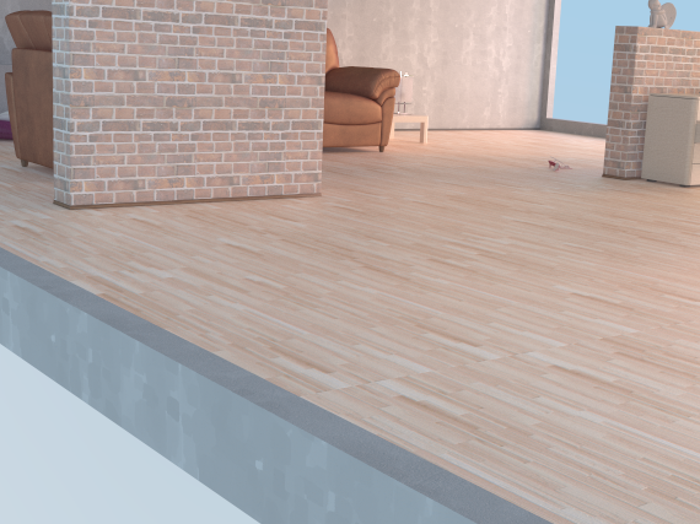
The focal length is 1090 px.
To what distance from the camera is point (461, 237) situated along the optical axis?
491cm

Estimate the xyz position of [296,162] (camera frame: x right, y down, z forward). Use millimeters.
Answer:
(-284, -535, 5887)

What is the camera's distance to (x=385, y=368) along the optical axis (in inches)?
113

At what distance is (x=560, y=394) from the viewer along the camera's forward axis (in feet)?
8.88

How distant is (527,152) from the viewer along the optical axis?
9.22 m

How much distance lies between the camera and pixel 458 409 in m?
2.57

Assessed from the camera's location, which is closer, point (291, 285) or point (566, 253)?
point (291, 285)

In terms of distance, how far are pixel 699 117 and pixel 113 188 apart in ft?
13.0

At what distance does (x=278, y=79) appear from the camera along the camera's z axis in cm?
572

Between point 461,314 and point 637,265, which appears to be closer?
point 461,314

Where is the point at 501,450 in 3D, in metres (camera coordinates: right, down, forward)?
(0.32, 0.40, 2.31)

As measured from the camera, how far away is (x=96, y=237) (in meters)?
4.54

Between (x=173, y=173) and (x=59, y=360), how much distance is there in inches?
103

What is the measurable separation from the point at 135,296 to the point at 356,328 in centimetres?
77

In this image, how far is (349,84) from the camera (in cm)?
869

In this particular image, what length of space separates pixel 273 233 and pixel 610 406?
7.97 feet

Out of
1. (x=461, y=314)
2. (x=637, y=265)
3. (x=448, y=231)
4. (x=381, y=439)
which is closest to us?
(x=381, y=439)

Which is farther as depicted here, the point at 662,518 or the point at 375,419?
the point at 375,419

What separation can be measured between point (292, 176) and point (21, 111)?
1746mm

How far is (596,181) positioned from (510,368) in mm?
4716

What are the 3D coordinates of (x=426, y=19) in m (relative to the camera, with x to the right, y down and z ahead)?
(0.77, -2.43, 10.85)

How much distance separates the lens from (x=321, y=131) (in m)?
5.94

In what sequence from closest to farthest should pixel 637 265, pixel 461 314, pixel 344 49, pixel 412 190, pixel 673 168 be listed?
pixel 461 314, pixel 637 265, pixel 412 190, pixel 673 168, pixel 344 49
